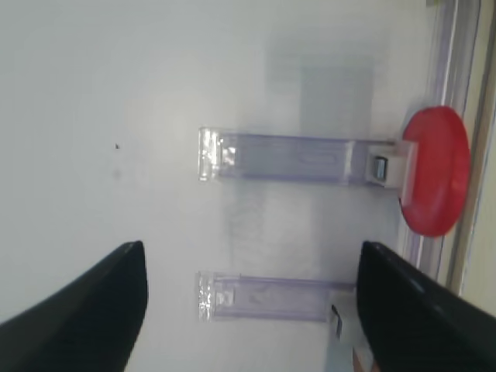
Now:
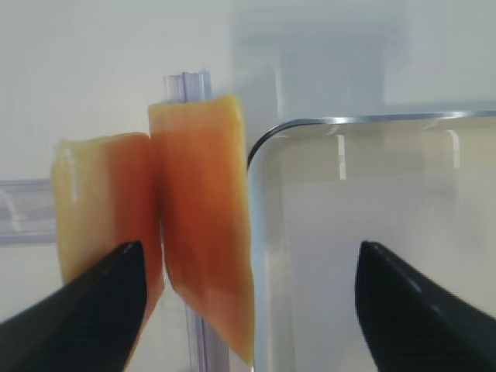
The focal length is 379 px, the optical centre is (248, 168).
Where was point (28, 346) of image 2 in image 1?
on the gripper
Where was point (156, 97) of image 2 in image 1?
out of view
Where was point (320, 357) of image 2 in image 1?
out of view
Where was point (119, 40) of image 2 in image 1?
out of view
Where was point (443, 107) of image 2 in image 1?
out of view
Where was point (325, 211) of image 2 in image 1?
out of view
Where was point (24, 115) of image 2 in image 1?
out of view
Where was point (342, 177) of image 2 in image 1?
out of view
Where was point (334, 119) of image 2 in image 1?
out of view
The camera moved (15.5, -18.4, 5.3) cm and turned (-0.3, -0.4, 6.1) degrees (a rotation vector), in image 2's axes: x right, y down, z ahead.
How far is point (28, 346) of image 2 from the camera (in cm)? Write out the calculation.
In image 1: it moves with the camera, so can't triangulate
Depth ~ 6.5 cm
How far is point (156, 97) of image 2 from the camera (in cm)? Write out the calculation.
In image 1: out of view, so can't triangulate
Depth ~ 18.8 cm
